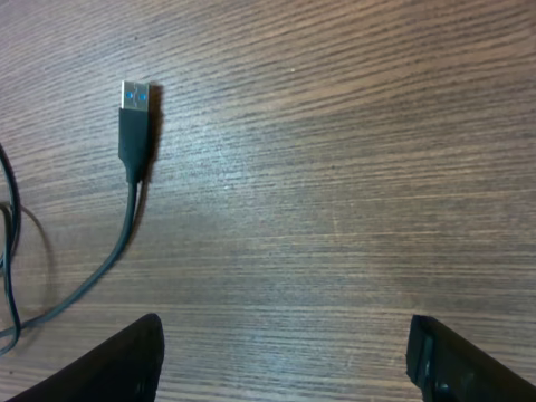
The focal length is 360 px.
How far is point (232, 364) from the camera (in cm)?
18.4
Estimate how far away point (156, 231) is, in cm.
18.8
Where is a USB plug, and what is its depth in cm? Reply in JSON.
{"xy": [134, 116], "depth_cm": 17.5}
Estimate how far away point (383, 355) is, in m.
0.15
